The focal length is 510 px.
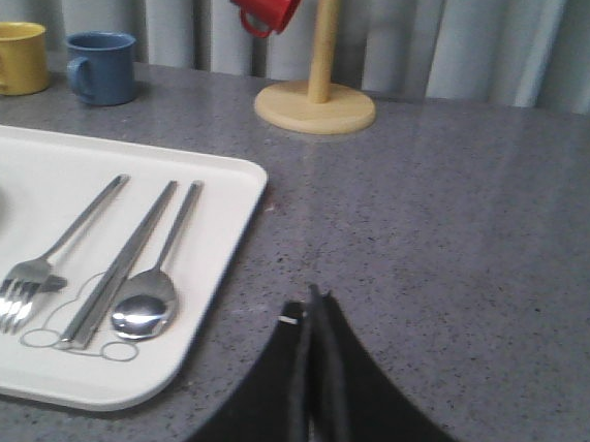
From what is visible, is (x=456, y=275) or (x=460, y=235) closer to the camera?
(x=456, y=275)

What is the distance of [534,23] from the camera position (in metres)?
0.62

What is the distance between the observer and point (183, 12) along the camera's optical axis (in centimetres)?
68.7

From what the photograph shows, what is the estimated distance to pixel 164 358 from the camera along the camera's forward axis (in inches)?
11.37

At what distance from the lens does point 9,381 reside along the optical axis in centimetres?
27.2

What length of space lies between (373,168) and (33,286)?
1.038 ft

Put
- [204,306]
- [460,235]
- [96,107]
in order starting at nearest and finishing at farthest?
1. [204,306]
2. [460,235]
3. [96,107]

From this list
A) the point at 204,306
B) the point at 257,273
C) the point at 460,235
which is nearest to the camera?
the point at 204,306

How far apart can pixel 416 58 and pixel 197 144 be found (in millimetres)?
332

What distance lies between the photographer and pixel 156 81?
67.4 centimetres

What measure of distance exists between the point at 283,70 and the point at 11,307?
487 millimetres

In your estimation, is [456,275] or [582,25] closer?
[456,275]

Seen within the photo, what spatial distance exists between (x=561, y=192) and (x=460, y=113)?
20.6 centimetres

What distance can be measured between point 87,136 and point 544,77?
56.3cm

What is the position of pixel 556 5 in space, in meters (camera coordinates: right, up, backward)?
(0.313, 0.258, -0.599)

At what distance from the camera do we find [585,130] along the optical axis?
0.63 m

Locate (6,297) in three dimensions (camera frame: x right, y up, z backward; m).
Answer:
(-0.173, -0.046, -0.313)

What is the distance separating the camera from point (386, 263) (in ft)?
1.23

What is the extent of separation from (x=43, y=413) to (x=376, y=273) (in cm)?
21.8

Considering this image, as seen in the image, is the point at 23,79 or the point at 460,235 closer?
the point at 460,235

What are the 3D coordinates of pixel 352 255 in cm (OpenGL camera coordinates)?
(4.3, -2.6, -38.1)

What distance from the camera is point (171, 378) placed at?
26.8cm

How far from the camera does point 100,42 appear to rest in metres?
0.60
